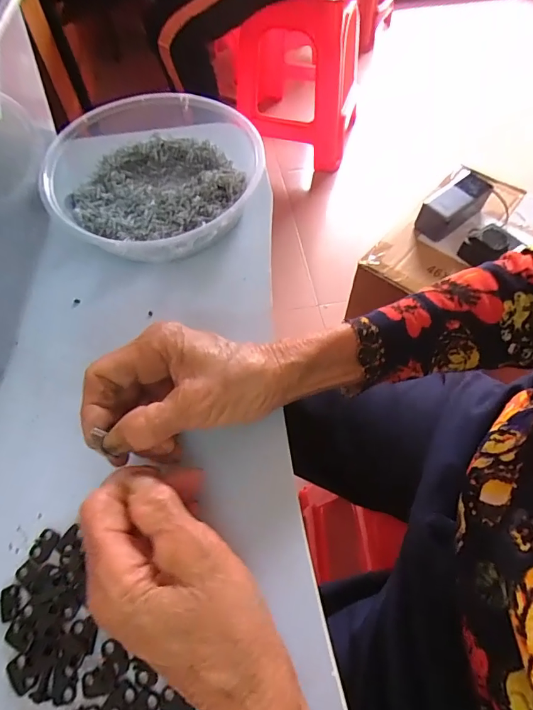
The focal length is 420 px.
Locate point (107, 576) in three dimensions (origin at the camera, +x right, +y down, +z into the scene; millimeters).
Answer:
(-68, 94, 179)

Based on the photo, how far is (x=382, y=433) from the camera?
0.467m

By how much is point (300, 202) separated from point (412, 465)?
1.296m

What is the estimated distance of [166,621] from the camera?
0.170m

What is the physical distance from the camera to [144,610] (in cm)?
17.2

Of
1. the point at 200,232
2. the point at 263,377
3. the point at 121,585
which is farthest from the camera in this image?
the point at 200,232

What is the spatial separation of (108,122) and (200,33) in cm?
96.1

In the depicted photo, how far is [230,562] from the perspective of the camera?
0.614 ft

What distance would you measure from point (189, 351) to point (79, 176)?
26.5cm

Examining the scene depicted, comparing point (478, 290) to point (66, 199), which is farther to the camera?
point (66, 199)

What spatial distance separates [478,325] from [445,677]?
0.877ft

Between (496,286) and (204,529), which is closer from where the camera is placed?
(204,529)

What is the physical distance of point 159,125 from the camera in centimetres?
43.5

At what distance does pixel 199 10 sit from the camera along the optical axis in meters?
1.069

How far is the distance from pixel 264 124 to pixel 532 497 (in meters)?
1.413

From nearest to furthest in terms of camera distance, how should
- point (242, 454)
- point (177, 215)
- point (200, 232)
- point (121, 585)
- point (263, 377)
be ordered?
1. point (121, 585)
2. point (263, 377)
3. point (242, 454)
4. point (200, 232)
5. point (177, 215)

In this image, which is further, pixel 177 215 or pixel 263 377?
pixel 177 215

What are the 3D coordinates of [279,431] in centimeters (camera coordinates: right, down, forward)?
(0.9, 5.3, 29.0)

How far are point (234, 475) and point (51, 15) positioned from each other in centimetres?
142.5

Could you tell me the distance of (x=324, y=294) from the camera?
161.6 centimetres

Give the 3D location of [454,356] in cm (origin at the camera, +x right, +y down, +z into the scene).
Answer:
(13.4, 0.1, 30.0)

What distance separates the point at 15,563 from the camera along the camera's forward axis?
9.77 inches

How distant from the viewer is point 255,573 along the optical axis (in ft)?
0.836
